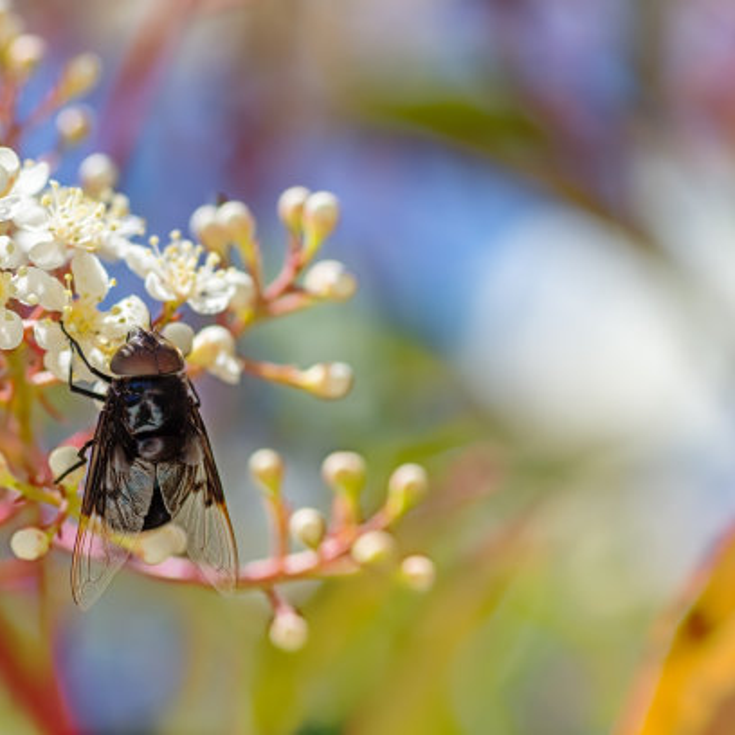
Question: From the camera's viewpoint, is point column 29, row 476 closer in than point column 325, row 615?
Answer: yes

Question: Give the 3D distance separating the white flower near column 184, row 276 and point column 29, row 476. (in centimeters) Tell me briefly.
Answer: Just about 1.7 cm.

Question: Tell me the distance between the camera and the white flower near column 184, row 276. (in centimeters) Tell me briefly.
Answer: 14.0 cm.

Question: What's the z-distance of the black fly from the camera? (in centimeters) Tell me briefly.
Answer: Somewhere near 14.0 cm.

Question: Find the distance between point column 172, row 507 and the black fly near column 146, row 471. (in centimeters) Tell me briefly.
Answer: Around 0.3 cm.

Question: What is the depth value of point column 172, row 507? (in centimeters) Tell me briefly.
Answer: Its depth is about 14.0 cm.

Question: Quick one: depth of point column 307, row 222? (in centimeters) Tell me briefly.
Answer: It's roughly 14.7 cm from the lens.

